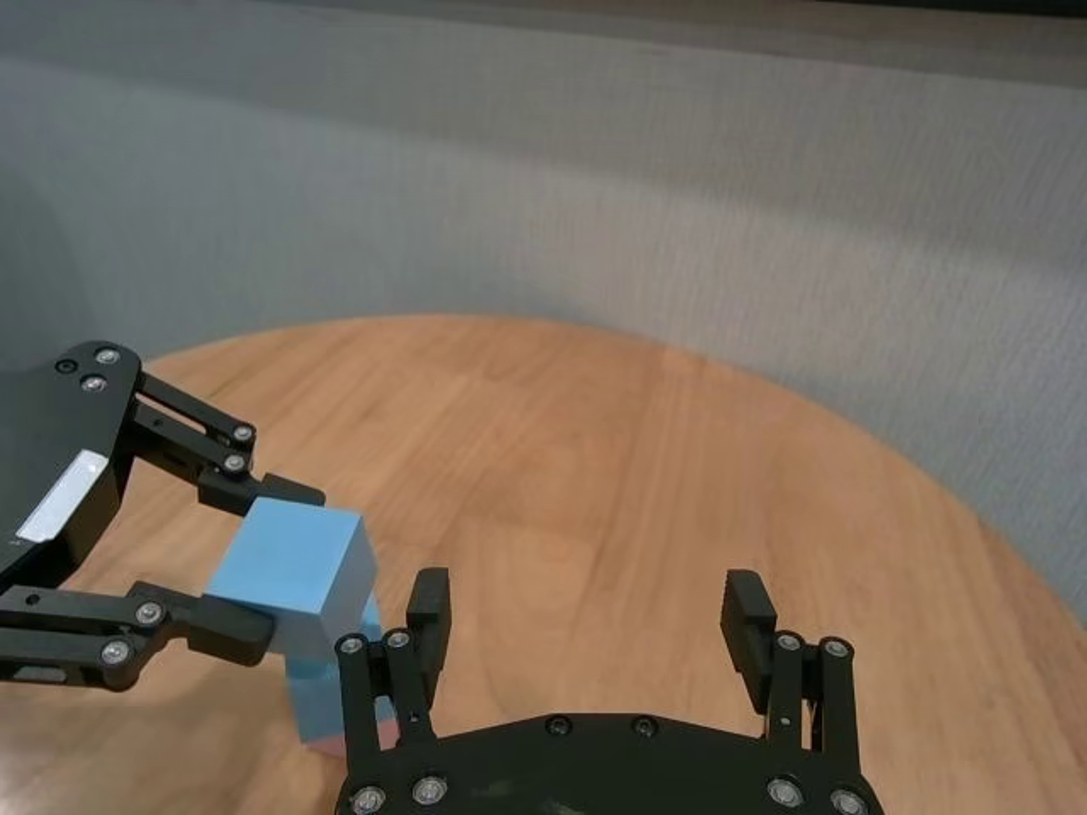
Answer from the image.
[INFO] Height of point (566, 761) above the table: 0.131 meters
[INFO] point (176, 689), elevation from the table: 0.000 meters
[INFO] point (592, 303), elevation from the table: 0.016 meters
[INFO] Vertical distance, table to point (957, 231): 0.126 meters
